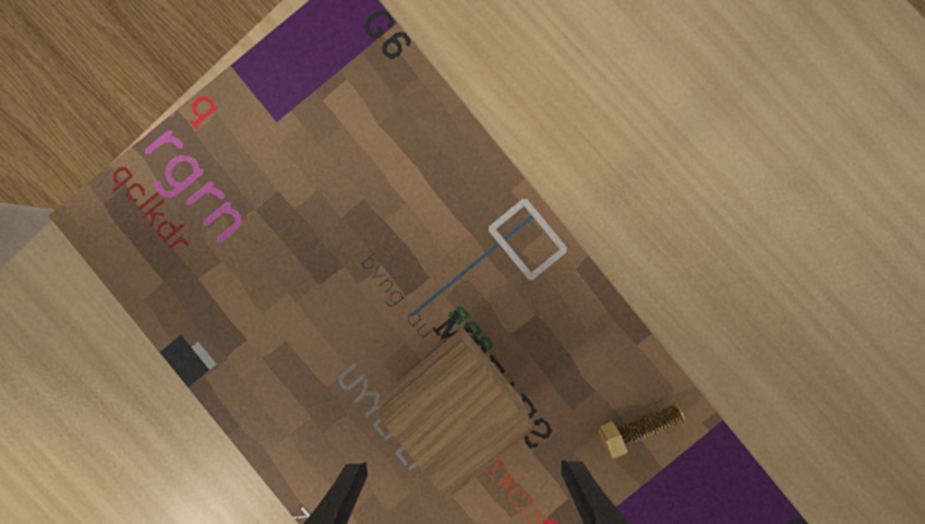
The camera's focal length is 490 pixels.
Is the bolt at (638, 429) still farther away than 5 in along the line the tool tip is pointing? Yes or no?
no
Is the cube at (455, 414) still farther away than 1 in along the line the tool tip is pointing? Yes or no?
yes
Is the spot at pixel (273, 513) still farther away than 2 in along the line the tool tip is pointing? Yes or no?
yes
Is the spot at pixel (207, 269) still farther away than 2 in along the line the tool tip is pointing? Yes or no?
yes
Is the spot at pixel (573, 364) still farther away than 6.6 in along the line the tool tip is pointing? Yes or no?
no
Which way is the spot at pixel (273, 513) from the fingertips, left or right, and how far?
left by 10.0 cm
